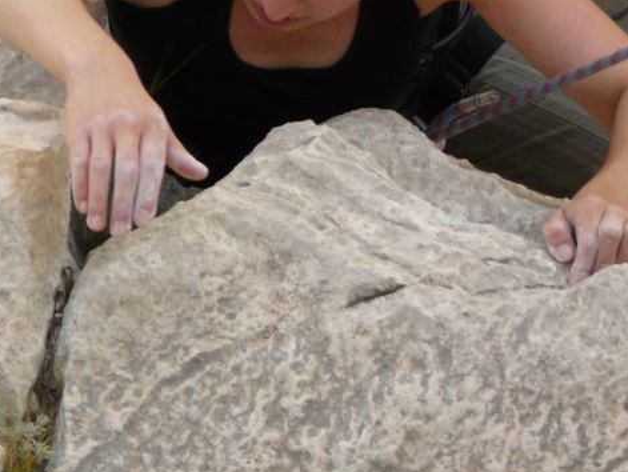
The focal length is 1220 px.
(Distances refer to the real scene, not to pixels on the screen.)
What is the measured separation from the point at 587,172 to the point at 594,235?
40.5 inches

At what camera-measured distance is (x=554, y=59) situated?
8.43 ft

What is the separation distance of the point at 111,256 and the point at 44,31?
17.0 inches

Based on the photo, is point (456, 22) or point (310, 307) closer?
point (310, 307)

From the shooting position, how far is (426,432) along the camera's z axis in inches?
74.9

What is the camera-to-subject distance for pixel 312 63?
2684 mm

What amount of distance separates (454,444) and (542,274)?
0.40 metres

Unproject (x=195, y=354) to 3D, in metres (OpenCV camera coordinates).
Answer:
(-0.19, 0.19, 1.99)

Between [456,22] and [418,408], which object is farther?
[456,22]

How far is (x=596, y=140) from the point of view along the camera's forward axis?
10.2 ft

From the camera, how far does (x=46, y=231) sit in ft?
6.98

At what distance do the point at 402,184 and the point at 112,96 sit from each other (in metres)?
0.67

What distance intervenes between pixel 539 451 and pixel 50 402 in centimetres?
81

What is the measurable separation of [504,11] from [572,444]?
1.06 metres

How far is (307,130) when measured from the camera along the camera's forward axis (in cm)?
237

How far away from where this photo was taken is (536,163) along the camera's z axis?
10.6ft

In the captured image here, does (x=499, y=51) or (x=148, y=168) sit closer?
(x=148, y=168)

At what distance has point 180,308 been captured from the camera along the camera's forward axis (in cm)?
202

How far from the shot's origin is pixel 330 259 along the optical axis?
207 cm

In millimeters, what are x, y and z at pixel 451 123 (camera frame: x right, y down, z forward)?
(329, -270, 2899)

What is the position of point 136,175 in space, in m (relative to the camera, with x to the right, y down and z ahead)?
(-0.28, -0.10, 1.96)
